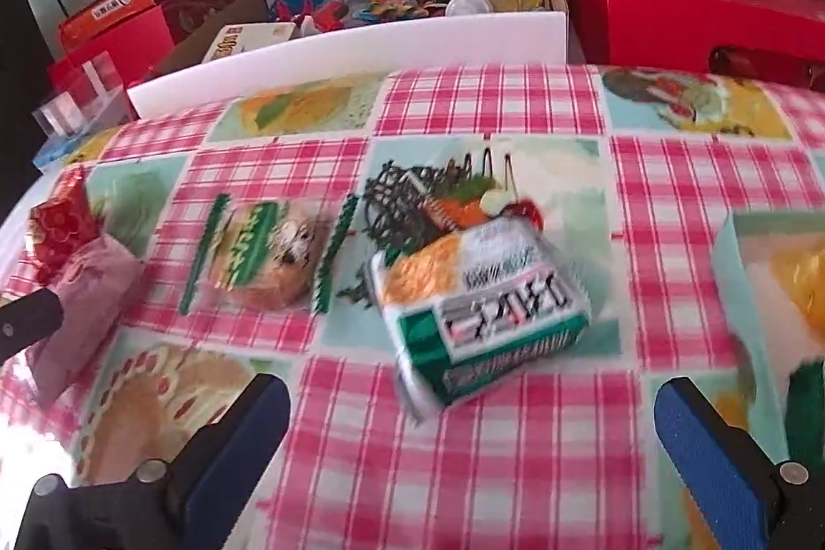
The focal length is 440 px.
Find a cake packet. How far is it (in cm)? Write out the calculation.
Location: (486, 301)
Endpoints: (392, 340), (556, 257)
Span in pixels = √((556 − 392)² + (340 − 257)²) = 184 px
Actual span ≈ 6.1 cm
Distance = focal length × actual span / span in pixels = 440 × 6.1 / 184 = 14.6 cm
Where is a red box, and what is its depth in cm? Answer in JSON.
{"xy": [673, 11], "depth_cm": 28.8}
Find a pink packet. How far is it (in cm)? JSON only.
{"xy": [93, 285], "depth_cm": 15.8}
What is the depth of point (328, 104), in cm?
25.1
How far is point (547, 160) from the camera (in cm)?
20.8
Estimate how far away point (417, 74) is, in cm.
26.5
